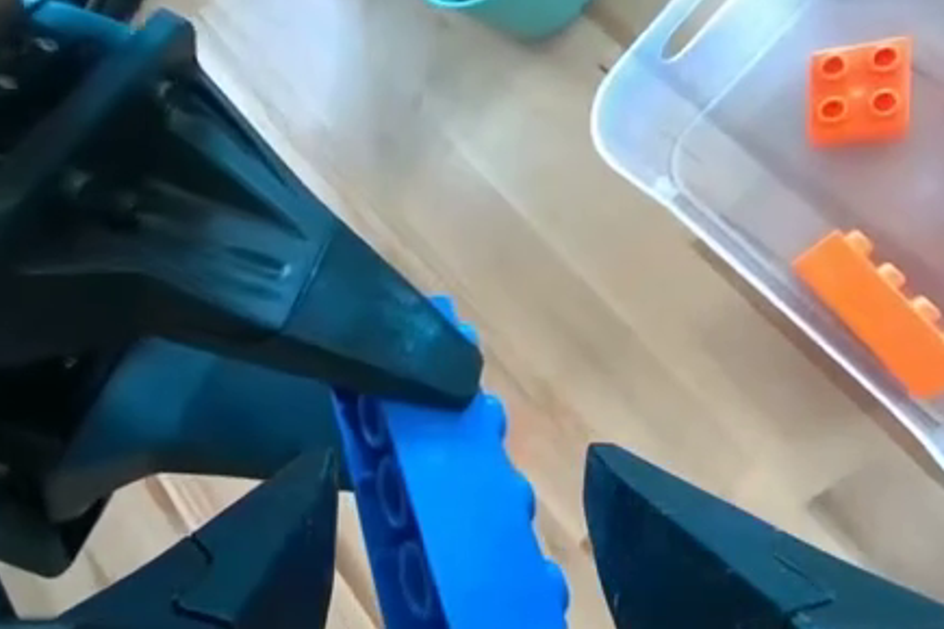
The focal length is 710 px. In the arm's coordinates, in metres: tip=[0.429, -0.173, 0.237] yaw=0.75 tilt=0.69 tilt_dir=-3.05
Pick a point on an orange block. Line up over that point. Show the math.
Orange block: at (925, 354)
Where the gripper would land: (727, 415)
Offset right in the image ≈ 0.069 m
Offset up in the image ≈ 0.024 m
Image right, in the arm's axes = (cos(yaw), sin(yaw)) = (cos(0.75), sin(0.75)) = (0.732, 0.682)
Image up, in the arm's axes = (-sin(yaw), cos(yaw)) = (-0.682, 0.732)
Move = offset right × image right + offset up × image up = 0.069 × (0.732, 0.682) + 0.024 × (-0.682, 0.732) = (0.034, 0.065) m
New position = tip + move = (0.429, -0.173) + (0.034, 0.065) = (0.463, -0.108) m
Distance to move = √(0.034² + 0.065²) = 0.073 m
Lined up before the move (within 0.02 m)? 0.073 ≥ 0.02, so no
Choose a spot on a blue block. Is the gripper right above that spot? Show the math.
Blue block: at (467, 582)
Where the gripper would land: (727, 415)
Offset right in the image ≈ -0.006 m
Offset up in the image ≈ -0.020 m
Image right, in the arm's axes = (cos(yaw), sin(yaw)) = (cos(0.75), sin(0.75)) = (0.732, 0.682)
Image up, in the arm's axes = (-sin(yaw), cos(yaw)) = (-0.682, 0.732)
Move = offset right × image right + offset up × image up = -0.006 × (0.732, 0.682) + (-0.020) × (-0.682, 0.732) = (0.009, -0.019) m
New position = tip + move = (0.429, -0.173) + (0.009, -0.019) = (0.438, -0.192) m
Distance to move = √(0.009² + (-0.019)²) = 0.021 m
Lined up (within 0.02 m)? 0.021 ≥ 0.02, so no
